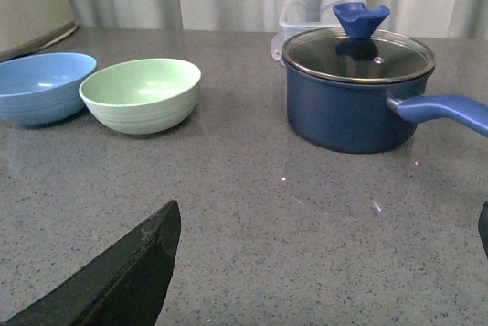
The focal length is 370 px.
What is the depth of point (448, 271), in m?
0.264
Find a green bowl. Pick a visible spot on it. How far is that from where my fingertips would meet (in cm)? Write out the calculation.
Where the fingertips would meet: at (321, 210), depth ≈ 10.0 cm
Green bowl: at (139, 108), depth ≈ 36.8 cm
Ahead = object depth - fingertip depth = 36.8 - 10.0 = 26.8 cm
Right of the fingertips ≈ -16.4 cm
Down from the fingertips ≈ -4.3 cm
Total distance = √(ahead² + right² + down²) = √(26.8² + (-16.4)² + (-4.3)²) = 31.7 cm
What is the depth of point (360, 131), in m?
0.372
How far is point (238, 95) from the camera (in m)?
0.513
